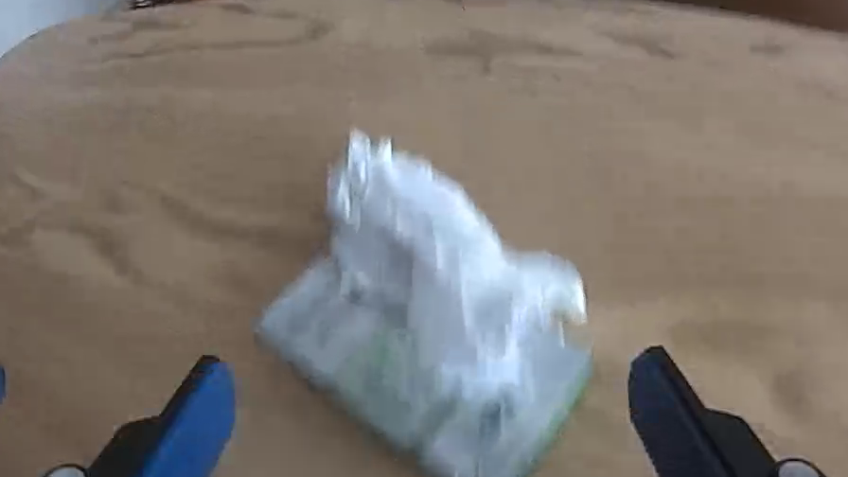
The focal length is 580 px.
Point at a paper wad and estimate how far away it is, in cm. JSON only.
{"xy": [441, 242], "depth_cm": 17.2}
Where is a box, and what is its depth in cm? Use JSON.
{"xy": [328, 337], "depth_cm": 18.4}
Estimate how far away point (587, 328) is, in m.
0.187
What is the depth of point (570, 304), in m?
0.161
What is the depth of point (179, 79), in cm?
33.2
